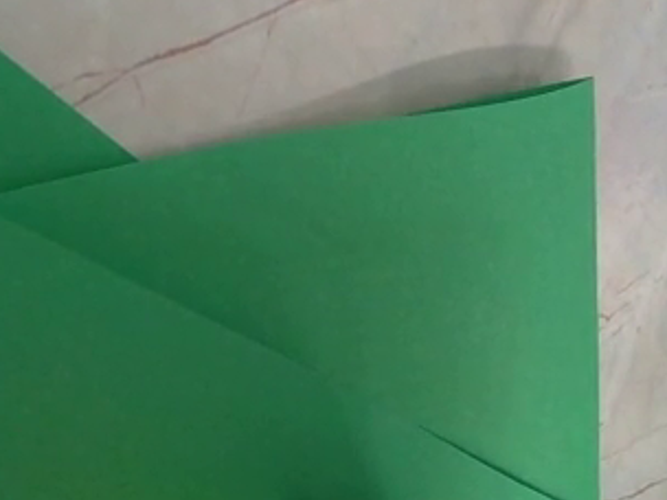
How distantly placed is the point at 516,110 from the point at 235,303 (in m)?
0.038

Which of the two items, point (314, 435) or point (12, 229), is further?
point (314, 435)

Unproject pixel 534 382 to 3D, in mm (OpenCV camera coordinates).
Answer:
(24, 16, 105)

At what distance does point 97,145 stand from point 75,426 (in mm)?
24

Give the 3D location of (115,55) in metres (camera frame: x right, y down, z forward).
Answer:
(-0.018, -0.016, 0.072)

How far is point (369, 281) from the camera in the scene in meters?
0.088

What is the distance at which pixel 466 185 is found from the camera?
92 millimetres

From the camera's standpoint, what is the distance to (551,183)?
0.324ft

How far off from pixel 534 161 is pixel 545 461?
0.039 metres

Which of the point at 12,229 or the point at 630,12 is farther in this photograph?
the point at 630,12

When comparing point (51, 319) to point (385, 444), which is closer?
point (51, 319)

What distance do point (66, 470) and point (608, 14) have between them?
77mm

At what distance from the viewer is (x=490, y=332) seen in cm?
9.9

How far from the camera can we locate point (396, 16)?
85 mm

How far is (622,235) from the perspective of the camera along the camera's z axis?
110 millimetres

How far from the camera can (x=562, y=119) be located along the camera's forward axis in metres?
0.098

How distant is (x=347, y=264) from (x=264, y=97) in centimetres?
1.9

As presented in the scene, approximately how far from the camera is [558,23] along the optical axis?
9.6cm

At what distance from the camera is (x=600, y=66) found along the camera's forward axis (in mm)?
101

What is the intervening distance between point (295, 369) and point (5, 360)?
0.028 metres

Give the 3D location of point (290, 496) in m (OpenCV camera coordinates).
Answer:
(-0.004, 0.025, 0.090)
